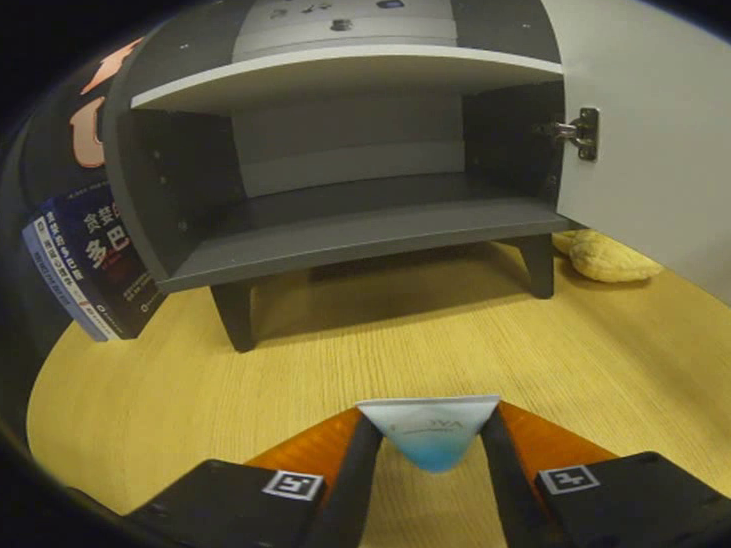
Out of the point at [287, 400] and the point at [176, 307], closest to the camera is the point at [287, 400].
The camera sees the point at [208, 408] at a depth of 26.9 centimeters.
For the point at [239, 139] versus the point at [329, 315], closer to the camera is the point at [329, 315].
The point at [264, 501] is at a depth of 6.3 centimeters.
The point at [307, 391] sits 27.8 centimeters from the camera.
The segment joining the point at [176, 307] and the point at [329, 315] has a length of 27.2 centimeters.
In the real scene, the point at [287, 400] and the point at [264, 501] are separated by 22.1 centimeters, point to point.
